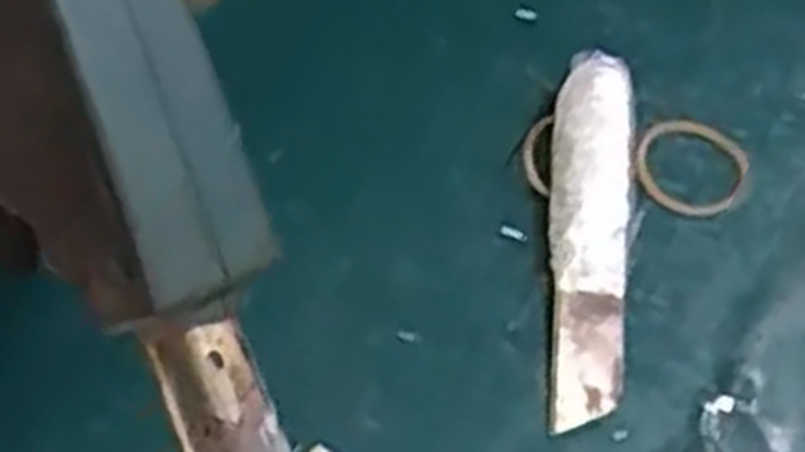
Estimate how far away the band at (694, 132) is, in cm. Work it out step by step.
Edge pixels: (633, 166), (749, 166)
Real span ≈ 3.2 cm
Span in the image = 749 − 633 = 116 px
Focal length ≈ 1360 px
Depth = focal length × real span ÷ span in the image = 1360 × 3.2 ÷ 116 = 37.5 cm
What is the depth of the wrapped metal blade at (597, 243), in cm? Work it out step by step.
Edge pixels: (595, 49), (582, 425)
Real span ≈ 9.8 cm
Span in the image = √((595 − 582)² + (425 − 49)²) = 376 px
Depth = focal length × real span ÷ span in the image = 1360 × 9.8 ÷ 376 = 35.4 cm
